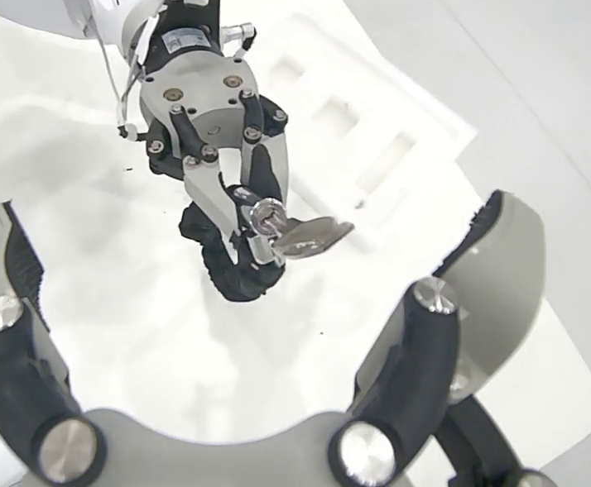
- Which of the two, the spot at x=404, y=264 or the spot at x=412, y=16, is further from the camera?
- the spot at x=412, y=16
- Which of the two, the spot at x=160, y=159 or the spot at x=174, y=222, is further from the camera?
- the spot at x=174, y=222
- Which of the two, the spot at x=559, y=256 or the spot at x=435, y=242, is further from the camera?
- the spot at x=559, y=256
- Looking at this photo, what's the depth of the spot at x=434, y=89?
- about 125.3 cm
